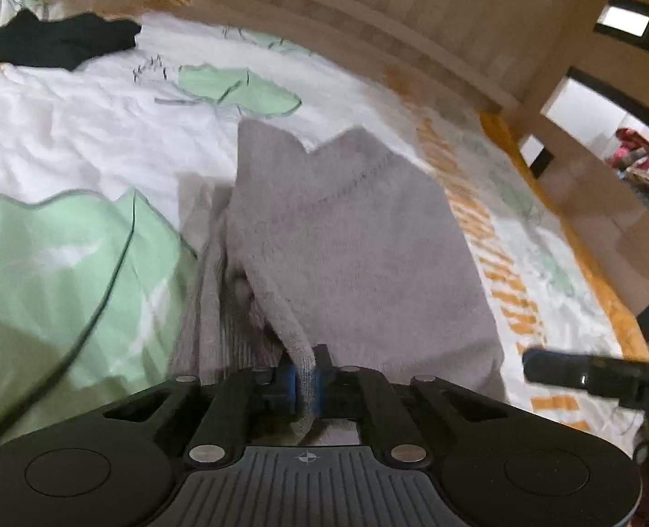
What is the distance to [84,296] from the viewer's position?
15.4cm

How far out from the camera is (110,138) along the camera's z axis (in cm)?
26.5

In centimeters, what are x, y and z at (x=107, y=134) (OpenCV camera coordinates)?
(-21.0, -12.9, 26.7)

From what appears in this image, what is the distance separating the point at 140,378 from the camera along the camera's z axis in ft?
0.468

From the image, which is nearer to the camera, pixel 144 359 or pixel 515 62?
pixel 144 359

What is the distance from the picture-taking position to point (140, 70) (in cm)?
40.0

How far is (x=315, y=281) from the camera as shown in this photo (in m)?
0.156

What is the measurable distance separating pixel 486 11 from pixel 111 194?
145.1cm

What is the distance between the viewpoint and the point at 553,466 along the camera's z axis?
46mm

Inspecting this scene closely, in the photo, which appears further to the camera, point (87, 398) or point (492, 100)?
point (492, 100)

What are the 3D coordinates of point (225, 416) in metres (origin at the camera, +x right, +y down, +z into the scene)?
(-0.023, 0.036, 0.072)

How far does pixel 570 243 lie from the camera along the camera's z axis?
681 millimetres

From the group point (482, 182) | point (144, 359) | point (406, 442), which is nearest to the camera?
point (406, 442)

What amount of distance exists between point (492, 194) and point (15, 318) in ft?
2.450

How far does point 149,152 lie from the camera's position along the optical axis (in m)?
0.275

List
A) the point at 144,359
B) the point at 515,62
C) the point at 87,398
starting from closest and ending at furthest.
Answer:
the point at 87,398 → the point at 144,359 → the point at 515,62

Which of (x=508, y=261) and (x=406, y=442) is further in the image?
(x=508, y=261)

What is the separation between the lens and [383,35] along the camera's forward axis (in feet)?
3.514

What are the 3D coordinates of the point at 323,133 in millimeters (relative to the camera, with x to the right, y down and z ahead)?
(0, -192, 476)

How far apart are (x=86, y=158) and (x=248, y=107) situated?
0.261 m

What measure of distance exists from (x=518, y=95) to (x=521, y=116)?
10.9 centimetres

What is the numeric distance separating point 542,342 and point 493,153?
2.547 feet

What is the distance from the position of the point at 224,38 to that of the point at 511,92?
1.181 metres
